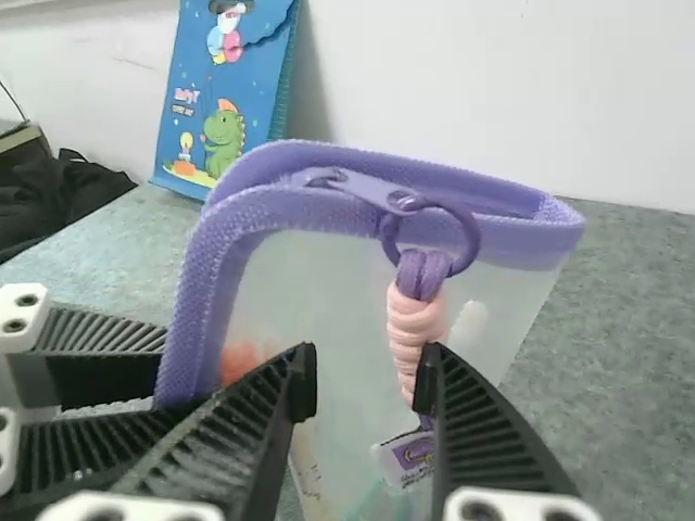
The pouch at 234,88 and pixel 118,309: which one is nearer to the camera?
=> pixel 118,309
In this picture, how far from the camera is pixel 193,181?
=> 0.635 m
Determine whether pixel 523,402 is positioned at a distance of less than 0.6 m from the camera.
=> yes
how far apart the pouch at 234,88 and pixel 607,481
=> 0.544 m
